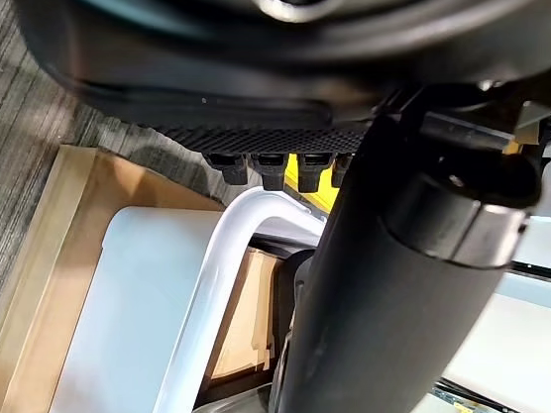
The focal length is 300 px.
point 4,116 z distance from camera (meters): 0.500
depth reading for point 281,27 (meters): 0.044
point 377,304 or point 14,316 in front: point 377,304
lens-to-point 83,251 distance (meters): 0.451
